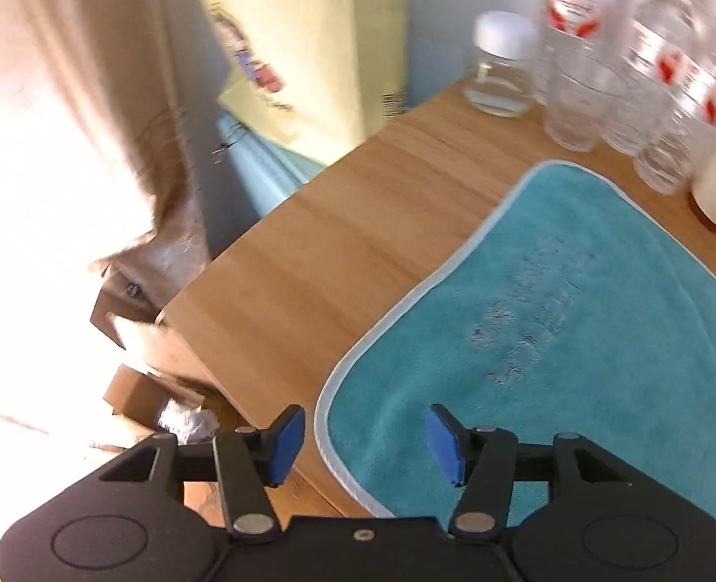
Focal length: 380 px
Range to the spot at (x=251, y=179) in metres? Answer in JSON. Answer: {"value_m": 0.608}
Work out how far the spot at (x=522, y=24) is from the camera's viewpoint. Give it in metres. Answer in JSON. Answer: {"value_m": 0.302}
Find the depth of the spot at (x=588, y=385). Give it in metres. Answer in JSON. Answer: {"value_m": 0.224}
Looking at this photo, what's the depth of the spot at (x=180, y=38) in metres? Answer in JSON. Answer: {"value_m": 0.499}
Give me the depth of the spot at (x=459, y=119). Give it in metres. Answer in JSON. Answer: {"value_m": 0.384}
